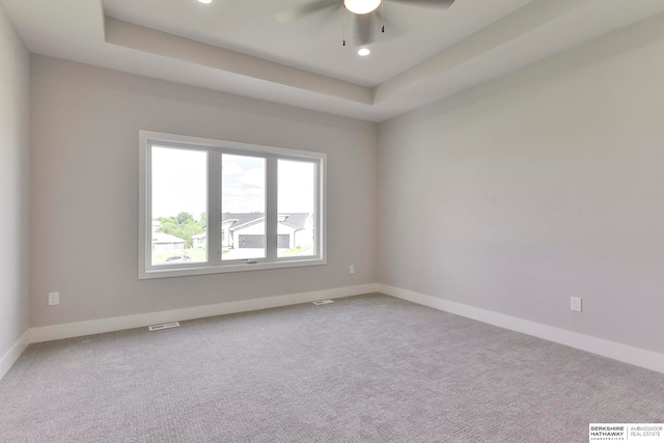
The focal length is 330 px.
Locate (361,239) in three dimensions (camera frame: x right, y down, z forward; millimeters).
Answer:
(457, 272, 5102)

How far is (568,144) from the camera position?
3.00 m

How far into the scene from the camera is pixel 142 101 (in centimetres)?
349

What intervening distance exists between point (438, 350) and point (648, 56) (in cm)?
284

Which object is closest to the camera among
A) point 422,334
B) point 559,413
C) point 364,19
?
point 559,413

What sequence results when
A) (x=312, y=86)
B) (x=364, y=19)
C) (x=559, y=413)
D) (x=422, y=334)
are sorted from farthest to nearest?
(x=312, y=86) > (x=422, y=334) > (x=364, y=19) > (x=559, y=413)

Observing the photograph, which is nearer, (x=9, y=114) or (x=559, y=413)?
(x=559, y=413)

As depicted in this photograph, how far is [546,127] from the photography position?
10.3ft

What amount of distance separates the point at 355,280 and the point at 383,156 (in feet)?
6.45

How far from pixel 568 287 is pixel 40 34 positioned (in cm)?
503

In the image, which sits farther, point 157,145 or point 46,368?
point 157,145

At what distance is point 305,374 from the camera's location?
2.45 m

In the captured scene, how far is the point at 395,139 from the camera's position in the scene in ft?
16.0

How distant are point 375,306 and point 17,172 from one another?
3844 mm

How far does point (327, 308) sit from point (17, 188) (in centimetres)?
325

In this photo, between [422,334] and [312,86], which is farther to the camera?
[312,86]

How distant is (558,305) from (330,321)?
2.24 metres

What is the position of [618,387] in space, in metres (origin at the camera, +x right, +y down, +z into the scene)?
(1.93, 1.12, 2.23)

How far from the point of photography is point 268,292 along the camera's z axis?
4.30 meters

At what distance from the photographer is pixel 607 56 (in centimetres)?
274

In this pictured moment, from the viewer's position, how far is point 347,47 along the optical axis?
334cm

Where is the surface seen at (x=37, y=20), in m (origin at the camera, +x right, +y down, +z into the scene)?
(-2.25, -1.54, 2.53)

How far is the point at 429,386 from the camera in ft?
7.38
